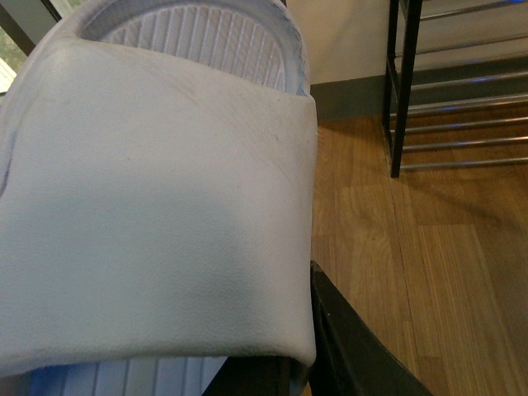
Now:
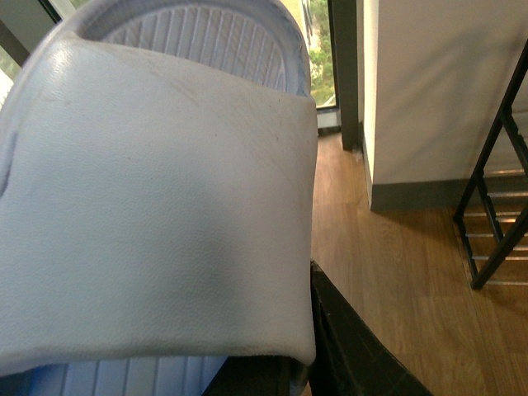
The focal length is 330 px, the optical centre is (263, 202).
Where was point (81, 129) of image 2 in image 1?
moved
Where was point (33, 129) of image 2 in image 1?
moved
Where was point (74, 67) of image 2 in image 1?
moved
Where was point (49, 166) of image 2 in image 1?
moved
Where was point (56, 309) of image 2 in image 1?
moved
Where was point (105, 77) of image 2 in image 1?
moved
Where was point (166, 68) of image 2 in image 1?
moved
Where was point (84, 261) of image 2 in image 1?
moved
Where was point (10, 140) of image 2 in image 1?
moved
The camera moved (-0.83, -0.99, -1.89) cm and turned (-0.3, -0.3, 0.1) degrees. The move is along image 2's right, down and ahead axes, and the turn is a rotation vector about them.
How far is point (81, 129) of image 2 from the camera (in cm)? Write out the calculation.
Match in image 1: it moved, so can't triangulate
Depth by eye ≈ 6.5 cm
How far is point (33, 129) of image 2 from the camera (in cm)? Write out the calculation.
Match in image 1: it moved, so can't triangulate
Depth by eye ≈ 6.6 cm
